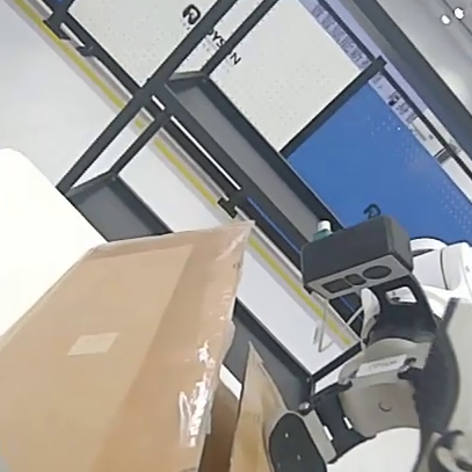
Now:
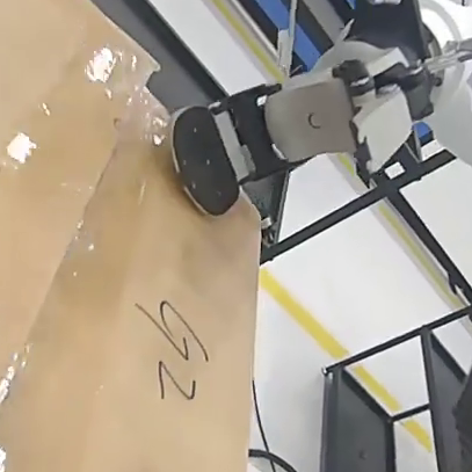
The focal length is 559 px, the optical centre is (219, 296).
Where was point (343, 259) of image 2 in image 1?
[379, 457]
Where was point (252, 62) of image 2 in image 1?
[275, 274]
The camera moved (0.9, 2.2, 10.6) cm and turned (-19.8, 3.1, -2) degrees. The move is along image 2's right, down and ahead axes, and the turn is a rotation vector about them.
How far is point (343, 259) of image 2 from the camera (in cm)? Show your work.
Same point in image 1: (379, 457)
Lens distortion: small
Without the rotation = (379, 457) rotated by (19.8, -3.1, 2) degrees = (339, 263)
Disparity in x = 339 - 343 = -4 px, too small to triangulate
Estimated depth ≈ 249.2 cm
